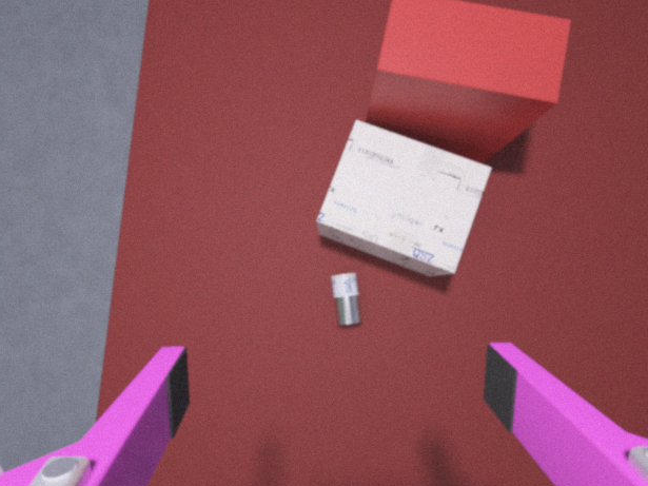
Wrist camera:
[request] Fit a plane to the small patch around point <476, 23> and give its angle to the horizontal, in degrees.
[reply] roughly 0°
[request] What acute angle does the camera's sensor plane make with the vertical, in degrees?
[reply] roughly 84°
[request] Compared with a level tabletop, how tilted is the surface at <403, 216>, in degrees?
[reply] roughly 0°
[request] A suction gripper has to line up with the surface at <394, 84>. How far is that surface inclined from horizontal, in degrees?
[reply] roughly 90°
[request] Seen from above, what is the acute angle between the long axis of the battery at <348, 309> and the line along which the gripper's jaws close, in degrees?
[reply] roughly 83°
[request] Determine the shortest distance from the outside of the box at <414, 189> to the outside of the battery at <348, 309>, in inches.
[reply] roughly 1.0 in
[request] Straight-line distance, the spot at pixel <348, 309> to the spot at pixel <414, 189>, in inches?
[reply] roughly 5.4 in
